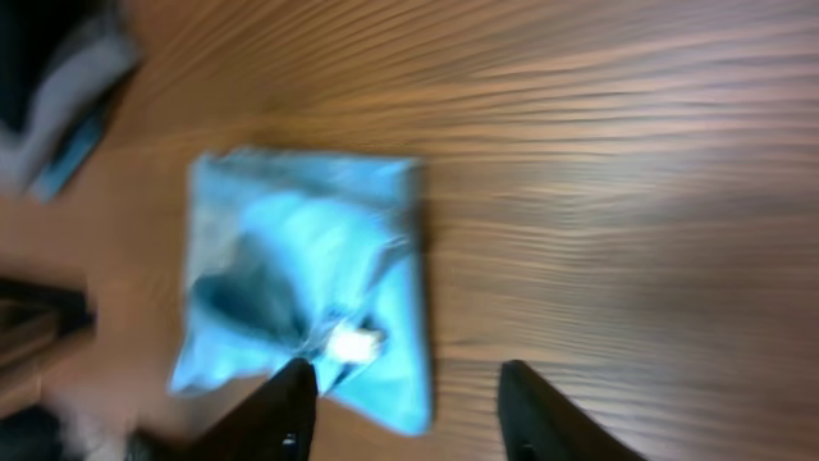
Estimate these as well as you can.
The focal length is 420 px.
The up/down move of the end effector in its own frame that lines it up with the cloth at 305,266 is 0.077 meters down.
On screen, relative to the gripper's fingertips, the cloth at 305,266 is higher.
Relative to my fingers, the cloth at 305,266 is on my left.
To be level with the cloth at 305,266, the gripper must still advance 0.186 meters.
